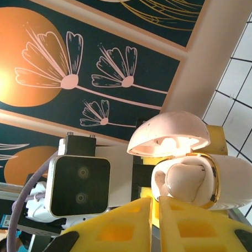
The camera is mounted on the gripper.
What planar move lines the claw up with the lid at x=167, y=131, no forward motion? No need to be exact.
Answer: Right: 0.00 m and up: 0.03 m
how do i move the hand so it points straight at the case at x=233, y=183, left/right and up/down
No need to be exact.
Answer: Right: 0.03 m and up: 0.02 m
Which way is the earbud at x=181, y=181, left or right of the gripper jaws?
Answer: Right
